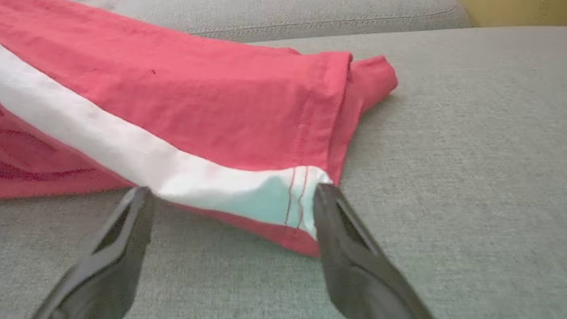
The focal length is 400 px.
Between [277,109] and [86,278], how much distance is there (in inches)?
5.47

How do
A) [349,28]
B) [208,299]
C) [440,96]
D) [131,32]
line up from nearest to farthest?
[208,299]
[131,32]
[440,96]
[349,28]

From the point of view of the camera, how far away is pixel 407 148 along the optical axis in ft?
0.756

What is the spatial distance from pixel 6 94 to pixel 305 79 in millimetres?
143

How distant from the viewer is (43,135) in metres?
0.163

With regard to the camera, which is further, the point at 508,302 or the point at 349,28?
the point at 349,28

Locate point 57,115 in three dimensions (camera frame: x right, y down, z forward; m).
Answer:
(-0.096, -0.019, 0.159)

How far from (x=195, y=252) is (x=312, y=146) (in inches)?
2.95

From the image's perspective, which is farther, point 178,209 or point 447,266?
point 178,209

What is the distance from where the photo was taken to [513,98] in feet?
0.903

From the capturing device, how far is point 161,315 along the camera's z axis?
15.1cm

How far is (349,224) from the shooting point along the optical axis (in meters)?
0.095

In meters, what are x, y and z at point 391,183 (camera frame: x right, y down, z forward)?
(0.053, 0.012, 0.208)

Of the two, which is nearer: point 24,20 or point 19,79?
point 19,79

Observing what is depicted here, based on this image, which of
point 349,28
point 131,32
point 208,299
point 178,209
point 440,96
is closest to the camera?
point 208,299

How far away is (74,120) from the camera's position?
15.9 cm

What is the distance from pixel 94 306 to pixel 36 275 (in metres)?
0.121

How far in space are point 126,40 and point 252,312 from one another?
0.160 meters

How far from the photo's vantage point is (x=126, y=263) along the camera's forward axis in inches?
3.22

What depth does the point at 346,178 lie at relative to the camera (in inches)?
8.26

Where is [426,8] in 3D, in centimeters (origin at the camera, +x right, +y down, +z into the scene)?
(19.1, -20.5, 57.4)

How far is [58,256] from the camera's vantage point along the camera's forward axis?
17.0 cm

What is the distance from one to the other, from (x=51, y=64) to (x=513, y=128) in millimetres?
253
